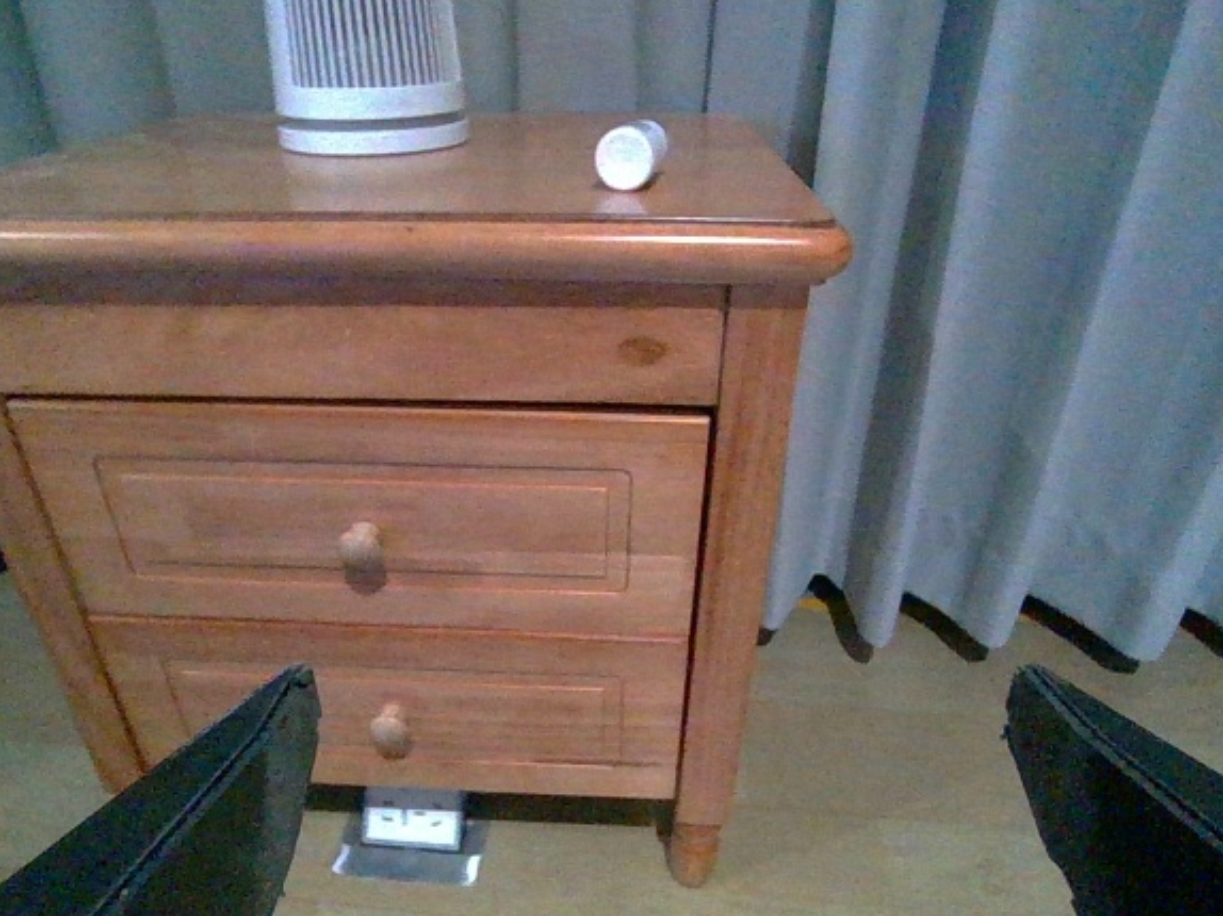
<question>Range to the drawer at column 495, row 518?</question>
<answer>around 48.7cm</answer>
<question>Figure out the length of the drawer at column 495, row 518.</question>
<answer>around 38.9cm</answer>
